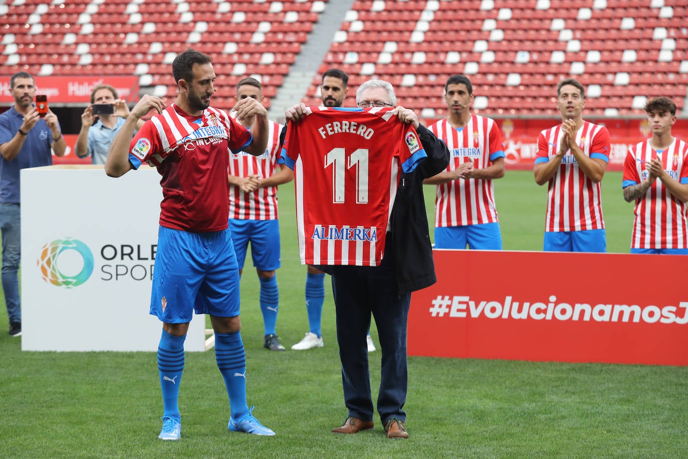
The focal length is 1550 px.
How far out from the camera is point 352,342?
7902mm

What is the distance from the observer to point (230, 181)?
36.4ft

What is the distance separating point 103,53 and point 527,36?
13.9 meters

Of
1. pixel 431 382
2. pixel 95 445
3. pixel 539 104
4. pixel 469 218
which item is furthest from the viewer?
pixel 539 104

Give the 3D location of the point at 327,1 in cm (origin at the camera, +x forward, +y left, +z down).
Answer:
(5331, 56, -787)

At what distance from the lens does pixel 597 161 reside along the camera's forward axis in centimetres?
1119

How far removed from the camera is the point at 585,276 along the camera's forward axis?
10.4 meters

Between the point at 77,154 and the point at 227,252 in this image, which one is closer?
the point at 227,252

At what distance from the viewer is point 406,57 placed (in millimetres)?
47844

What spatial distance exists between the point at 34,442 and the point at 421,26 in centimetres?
4290

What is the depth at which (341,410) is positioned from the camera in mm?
8680

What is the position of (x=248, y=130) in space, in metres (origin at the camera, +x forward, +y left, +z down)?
(8.12, 0.50, -0.52)

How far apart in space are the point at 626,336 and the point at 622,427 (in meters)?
2.45

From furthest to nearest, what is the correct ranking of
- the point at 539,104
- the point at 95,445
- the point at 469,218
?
the point at 539,104 → the point at 469,218 → the point at 95,445

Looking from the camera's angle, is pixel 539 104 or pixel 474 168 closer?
pixel 474 168

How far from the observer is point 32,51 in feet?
169

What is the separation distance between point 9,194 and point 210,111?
5049mm

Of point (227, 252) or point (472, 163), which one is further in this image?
point (472, 163)

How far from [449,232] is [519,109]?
32.4m

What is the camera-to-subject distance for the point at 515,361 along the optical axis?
10.6 metres

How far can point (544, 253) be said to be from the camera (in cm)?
1045

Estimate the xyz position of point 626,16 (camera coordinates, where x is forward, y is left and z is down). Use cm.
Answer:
(4672, -853, -643)

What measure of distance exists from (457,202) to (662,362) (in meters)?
2.05
